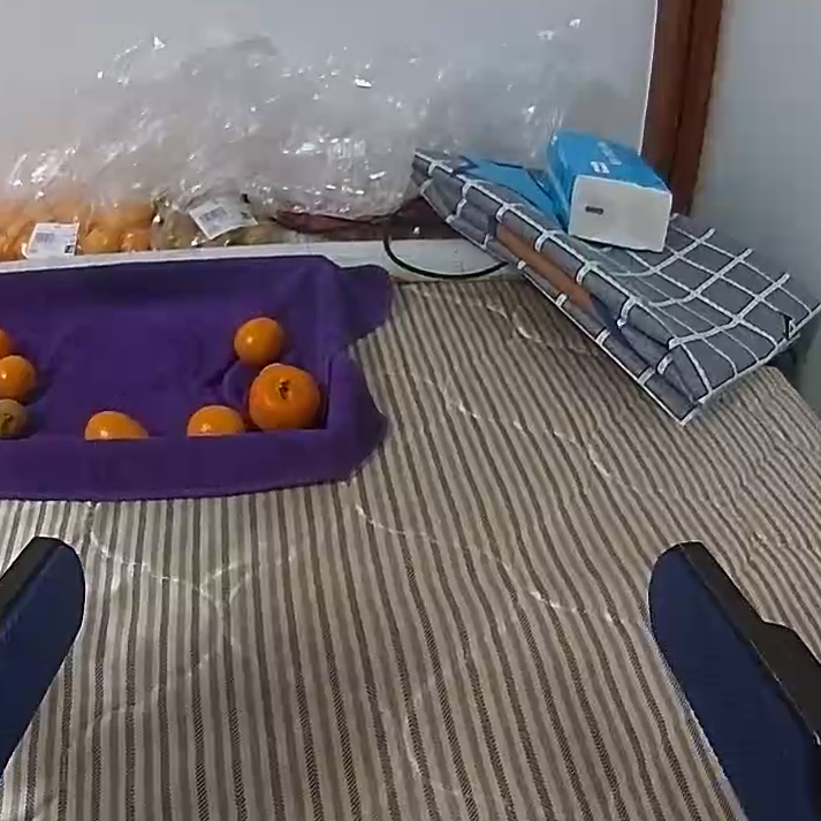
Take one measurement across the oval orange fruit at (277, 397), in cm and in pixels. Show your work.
Physical size ≈ 4.2 cm
Edge pixels: (248, 397), (320, 397)
Apparent size = 320 − 248 = 72 px
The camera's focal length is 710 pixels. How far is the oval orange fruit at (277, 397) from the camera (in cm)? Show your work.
Distance from the camera = focal length × physical size ÷ apparent size = 710 × 4.2 ÷ 72 = 41.4 cm
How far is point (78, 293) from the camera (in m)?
0.533
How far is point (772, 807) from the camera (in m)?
0.063
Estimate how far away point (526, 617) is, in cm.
32.7
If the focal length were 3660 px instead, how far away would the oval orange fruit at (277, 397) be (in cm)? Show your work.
Distance from the camera = focal length × physical size ÷ apparent size = 3660 × 4.2 ÷ 72 = 213.5 cm
